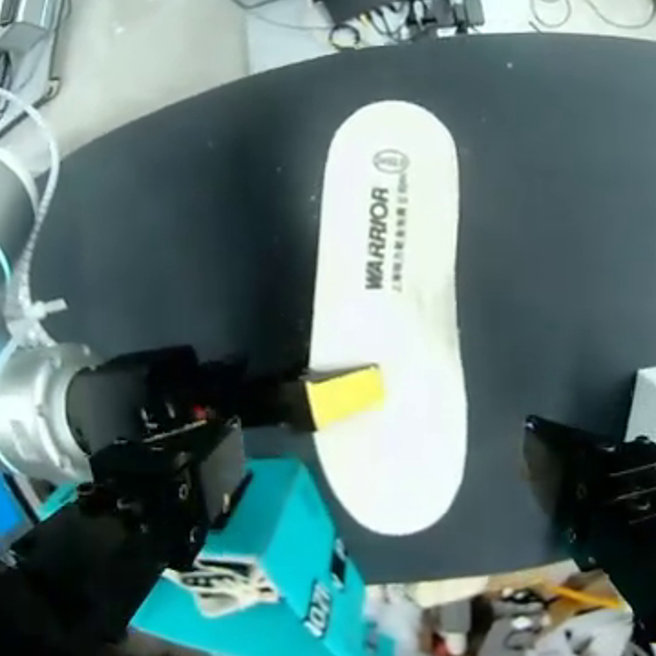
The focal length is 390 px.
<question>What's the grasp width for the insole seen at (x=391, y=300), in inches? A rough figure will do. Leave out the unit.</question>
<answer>3</answer>
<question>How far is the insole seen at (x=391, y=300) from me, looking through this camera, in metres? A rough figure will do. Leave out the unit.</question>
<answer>0.19</answer>
